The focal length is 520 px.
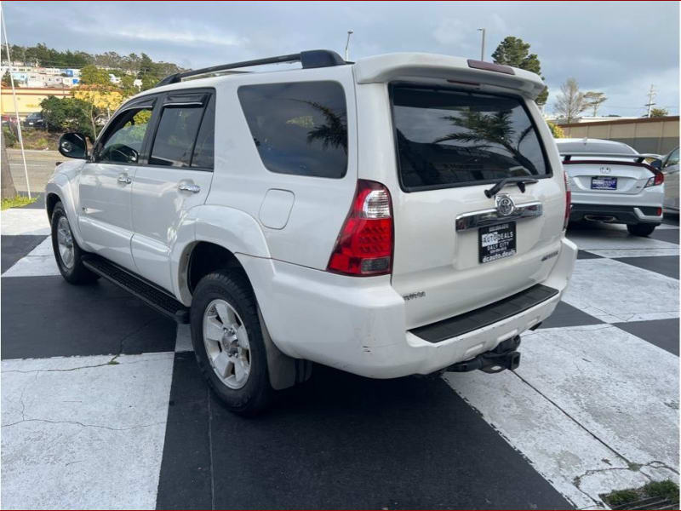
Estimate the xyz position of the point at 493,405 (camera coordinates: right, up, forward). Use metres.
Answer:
(0.93, -0.91, 3.18)

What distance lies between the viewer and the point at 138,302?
4859 mm

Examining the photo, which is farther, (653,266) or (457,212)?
(653,266)

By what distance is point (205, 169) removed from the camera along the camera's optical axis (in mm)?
3062

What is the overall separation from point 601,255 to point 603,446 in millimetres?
4916

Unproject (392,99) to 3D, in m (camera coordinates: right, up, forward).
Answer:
(0.24, 0.71, 2.37)

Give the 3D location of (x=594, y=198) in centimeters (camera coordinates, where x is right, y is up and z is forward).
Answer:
(374, 85, 772)

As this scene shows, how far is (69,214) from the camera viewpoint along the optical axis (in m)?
4.84

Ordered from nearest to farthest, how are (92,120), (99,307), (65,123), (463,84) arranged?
(463,84), (99,307), (92,120), (65,123)

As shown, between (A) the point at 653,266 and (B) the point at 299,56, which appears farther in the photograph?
(A) the point at 653,266

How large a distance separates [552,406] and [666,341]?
1.69 metres

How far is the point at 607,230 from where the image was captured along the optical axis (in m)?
8.96

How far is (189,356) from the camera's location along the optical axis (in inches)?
147

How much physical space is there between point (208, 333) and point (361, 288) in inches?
50.1

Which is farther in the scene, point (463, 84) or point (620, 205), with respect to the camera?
point (620, 205)

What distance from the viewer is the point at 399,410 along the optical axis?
10.2ft

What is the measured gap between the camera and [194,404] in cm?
309

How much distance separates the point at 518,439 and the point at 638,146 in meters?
31.2

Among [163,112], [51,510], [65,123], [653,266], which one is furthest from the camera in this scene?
[65,123]

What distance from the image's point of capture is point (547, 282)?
328 centimetres

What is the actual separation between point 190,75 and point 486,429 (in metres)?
3.07

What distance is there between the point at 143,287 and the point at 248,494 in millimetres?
2020

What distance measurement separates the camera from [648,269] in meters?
6.41
